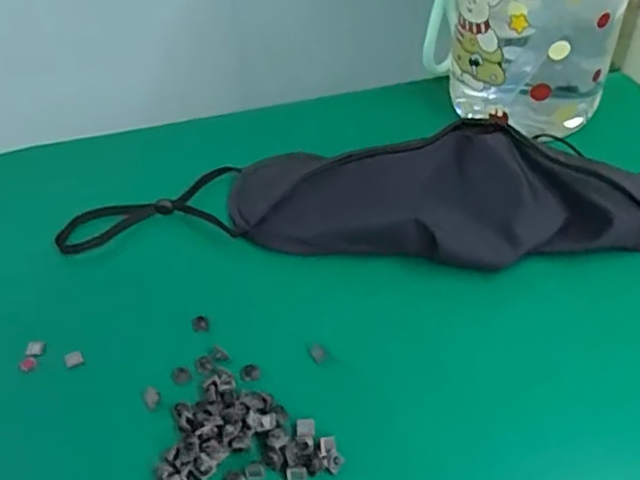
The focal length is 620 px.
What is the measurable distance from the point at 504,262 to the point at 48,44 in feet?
0.962

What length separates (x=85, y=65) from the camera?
0.423 metres

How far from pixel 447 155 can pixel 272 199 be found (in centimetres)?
8.0

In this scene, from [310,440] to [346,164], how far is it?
121 mm

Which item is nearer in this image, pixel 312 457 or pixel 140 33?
pixel 312 457

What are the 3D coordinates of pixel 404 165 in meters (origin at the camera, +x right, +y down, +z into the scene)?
(0.037, -0.033, 0.271)

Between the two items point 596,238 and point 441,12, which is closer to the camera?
point 596,238

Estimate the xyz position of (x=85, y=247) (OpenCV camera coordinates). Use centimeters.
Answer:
(-10.4, 0.3, 28.4)

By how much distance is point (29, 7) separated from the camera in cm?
33.0

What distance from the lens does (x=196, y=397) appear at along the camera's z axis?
0.224 meters

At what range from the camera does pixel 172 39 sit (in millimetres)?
460

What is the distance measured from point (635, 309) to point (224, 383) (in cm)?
21.9

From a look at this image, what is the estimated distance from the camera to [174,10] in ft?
1.395

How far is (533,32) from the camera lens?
1.033 ft

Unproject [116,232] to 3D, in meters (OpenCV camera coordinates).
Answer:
(-0.093, -0.003, 0.290)

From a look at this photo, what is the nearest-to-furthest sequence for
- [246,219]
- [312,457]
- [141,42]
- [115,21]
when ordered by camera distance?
[312,457] < [246,219] < [115,21] < [141,42]

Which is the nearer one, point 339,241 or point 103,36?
point 339,241

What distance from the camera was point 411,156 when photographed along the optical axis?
27.3 cm

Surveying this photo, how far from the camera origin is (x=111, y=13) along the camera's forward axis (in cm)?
38.3

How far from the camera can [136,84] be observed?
1.602ft

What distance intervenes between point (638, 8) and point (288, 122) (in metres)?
0.208

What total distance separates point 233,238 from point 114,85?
248mm

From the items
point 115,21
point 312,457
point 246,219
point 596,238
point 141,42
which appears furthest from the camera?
point 141,42
